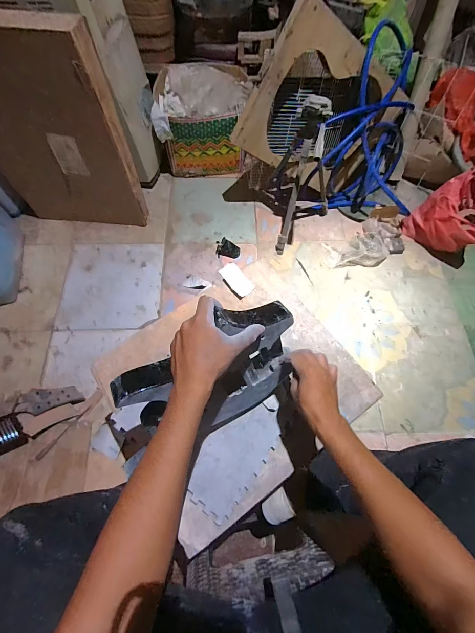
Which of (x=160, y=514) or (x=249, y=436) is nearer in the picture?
(x=160, y=514)

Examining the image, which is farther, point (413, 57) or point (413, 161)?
point (413, 161)

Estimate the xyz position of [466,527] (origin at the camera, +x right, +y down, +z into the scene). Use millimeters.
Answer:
(316, 292, 408)

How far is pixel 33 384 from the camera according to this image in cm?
105.7

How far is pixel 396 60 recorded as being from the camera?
112.5 cm

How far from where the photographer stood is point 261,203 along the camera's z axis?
4.574 feet

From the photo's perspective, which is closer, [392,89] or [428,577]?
[428,577]

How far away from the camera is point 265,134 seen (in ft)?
3.51

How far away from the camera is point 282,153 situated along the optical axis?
3.620 feet

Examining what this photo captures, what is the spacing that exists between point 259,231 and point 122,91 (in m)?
0.71

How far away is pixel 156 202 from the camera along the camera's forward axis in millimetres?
1350

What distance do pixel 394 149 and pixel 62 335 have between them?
1.59 metres

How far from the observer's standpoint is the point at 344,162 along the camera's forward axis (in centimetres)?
127.0

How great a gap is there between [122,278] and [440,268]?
1348 mm

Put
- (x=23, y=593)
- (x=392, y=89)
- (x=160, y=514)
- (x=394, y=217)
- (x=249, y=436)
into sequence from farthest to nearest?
(x=394, y=217) > (x=392, y=89) > (x=249, y=436) > (x=23, y=593) > (x=160, y=514)

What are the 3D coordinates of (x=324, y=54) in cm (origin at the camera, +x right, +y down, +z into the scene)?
(28.0, -84.6, 95.7)

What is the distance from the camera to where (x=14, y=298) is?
1176 millimetres

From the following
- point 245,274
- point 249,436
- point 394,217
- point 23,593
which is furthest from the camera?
point 394,217

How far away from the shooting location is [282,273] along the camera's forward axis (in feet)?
4.07

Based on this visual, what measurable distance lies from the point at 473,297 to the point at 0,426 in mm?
1801

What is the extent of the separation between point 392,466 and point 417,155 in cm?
135.3

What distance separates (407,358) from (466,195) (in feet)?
2.16

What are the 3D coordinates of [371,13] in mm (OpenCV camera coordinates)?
(550, -1247, 1217)
